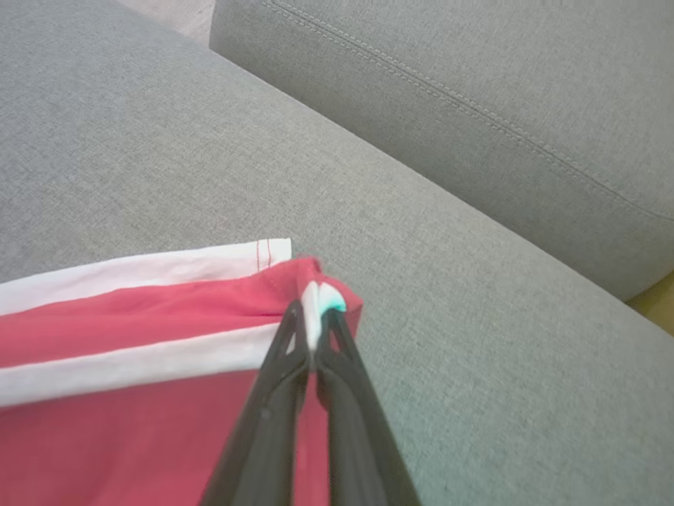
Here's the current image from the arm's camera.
| camera depth of the spot at (340,124) | 369 millimeters. |
| depth of the grey back cushion located at (524,91) | 321 millimeters. |
| the spot at (314,203) vs the spot at (438,131) nearer | The spot at (314,203). |
| range to the spot at (373,74) | 340 millimeters. |
| sensor-to-spot at (81,141) distance | 203 millimeters. |
